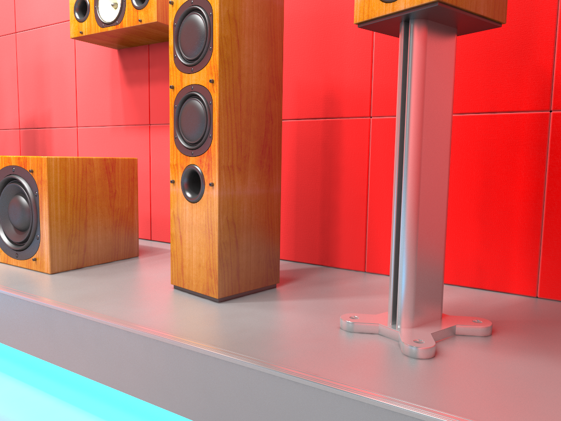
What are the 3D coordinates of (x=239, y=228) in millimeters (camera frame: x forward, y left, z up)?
(1256, 105, -47)

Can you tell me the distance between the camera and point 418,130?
0.96m

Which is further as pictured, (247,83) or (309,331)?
(247,83)

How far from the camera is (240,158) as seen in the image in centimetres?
124

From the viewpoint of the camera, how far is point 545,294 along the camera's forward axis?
1310mm

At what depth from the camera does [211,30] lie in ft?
3.83

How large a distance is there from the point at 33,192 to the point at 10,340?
452 millimetres

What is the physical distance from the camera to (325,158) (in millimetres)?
1634

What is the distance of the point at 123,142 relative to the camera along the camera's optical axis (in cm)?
217

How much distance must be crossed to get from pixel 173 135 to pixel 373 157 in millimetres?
629

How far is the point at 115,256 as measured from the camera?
169 centimetres

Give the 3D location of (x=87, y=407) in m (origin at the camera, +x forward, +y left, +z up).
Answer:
(1.19, 0.47, -0.48)

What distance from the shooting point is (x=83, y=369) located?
1.14m

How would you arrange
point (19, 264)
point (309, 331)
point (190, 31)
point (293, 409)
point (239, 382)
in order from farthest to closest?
point (19, 264) > point (190, 31) > point (309, 331) > point (239, 382) > point (293, 409)

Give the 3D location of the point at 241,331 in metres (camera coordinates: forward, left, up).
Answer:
(1.03, 0.08, -0.26)

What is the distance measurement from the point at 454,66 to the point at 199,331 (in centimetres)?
77

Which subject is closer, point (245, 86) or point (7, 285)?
point (245, 86)

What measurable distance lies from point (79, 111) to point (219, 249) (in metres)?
1.48

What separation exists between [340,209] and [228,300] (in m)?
0.55

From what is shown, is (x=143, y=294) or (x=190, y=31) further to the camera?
(x=143, y=294)

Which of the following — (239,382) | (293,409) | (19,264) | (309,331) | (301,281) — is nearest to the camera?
(293,409)

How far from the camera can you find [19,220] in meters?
1.55

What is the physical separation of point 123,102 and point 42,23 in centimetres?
72
